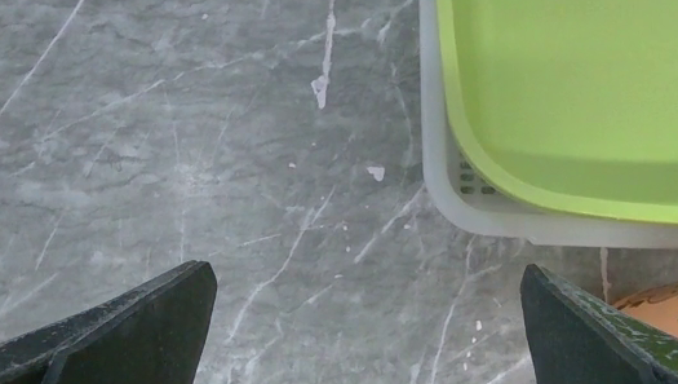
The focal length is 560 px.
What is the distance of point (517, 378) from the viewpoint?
0.392 m

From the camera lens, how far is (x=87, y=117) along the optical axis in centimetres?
42.4

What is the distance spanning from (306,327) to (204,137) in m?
0.159

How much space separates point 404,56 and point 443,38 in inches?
6.24

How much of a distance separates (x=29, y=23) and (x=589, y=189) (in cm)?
41.9

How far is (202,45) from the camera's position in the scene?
44.2 cm

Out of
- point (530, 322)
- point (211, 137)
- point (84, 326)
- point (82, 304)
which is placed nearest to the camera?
point (84, 326)

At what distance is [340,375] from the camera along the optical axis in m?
0.388

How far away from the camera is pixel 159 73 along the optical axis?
435 mm

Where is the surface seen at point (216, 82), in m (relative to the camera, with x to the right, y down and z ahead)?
(-0.092, -0.083, 0.435)

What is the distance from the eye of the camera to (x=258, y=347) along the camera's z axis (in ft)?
1.281

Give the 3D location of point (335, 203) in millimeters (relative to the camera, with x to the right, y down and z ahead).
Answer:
(-2, 9, 417)

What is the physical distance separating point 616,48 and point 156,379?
359 millimetres

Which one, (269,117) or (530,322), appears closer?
(530,322)

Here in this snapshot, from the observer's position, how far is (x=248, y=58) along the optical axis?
44.1 cm

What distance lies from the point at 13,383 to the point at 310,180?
1.140ft

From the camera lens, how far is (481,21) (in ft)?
1.223

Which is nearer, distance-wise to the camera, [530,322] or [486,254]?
[530,322]

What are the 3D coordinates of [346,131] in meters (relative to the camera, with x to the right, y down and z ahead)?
(0.007, -0.046, 0.431)

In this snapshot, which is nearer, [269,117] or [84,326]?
[84,326]

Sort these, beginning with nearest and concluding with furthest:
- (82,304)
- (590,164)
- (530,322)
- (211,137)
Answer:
1. (530,322)
2. (590,164)
3. (82,304)
4. (211,137)

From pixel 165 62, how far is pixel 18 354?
37.9 centimetres

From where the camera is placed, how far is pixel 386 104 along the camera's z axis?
437mm
